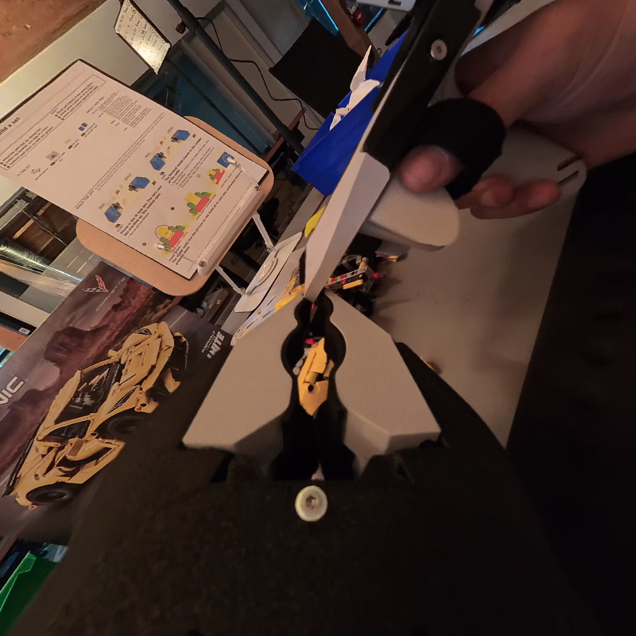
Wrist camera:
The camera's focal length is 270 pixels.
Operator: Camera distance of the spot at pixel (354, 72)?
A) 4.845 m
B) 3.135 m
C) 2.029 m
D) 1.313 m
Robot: D)
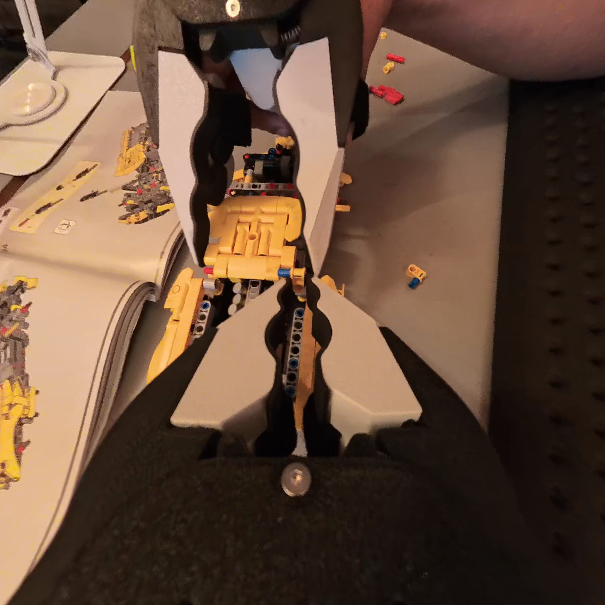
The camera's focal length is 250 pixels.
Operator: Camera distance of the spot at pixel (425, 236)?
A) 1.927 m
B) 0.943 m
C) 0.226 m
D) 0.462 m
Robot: C)
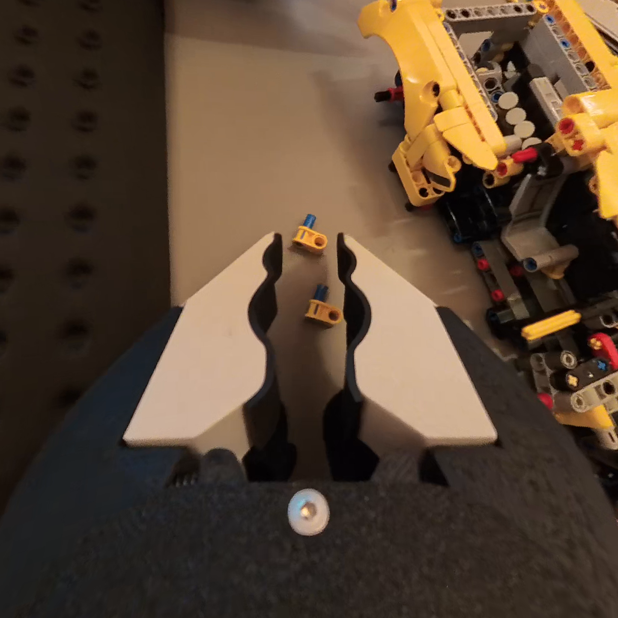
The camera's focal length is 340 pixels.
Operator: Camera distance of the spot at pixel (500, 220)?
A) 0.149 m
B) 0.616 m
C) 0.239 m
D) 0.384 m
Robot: A)
